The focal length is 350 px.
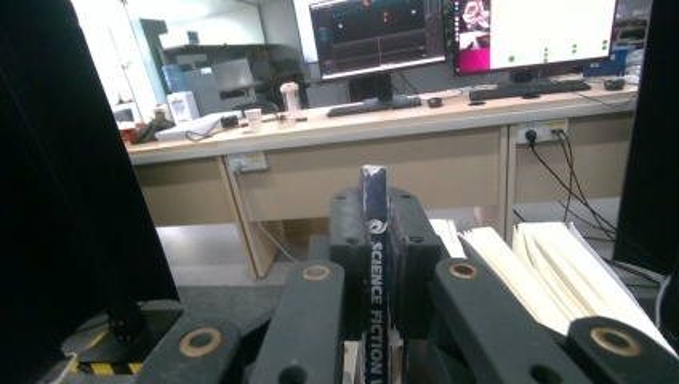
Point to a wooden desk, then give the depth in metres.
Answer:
[385, 151], 1.410 metres

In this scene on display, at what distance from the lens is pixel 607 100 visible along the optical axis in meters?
1.219

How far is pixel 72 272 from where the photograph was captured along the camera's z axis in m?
1.383

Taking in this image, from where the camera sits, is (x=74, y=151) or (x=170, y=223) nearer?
(x=74, y=151)

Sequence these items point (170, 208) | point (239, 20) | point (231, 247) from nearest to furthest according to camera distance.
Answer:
point (170, 208), point (231, 247), point (239, 20)

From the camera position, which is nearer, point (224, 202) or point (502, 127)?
point (502, 127)

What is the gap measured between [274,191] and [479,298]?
1.541 m

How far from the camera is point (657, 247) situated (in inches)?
44.93

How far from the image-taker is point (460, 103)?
1460mm

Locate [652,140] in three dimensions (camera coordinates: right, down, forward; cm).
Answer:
(90.0, -15.2, 99.4)

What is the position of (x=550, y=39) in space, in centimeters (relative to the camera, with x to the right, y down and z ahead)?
(88.4, -64.6, 145.0)

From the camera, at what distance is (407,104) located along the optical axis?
1585mm

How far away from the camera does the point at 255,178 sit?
155.8 centimetres

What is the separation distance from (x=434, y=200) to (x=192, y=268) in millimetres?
1408

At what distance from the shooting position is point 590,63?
145.7 cm

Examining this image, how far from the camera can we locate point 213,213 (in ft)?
5.479

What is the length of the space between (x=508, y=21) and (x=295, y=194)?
117.3 cm

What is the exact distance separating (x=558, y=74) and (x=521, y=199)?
0.634 m
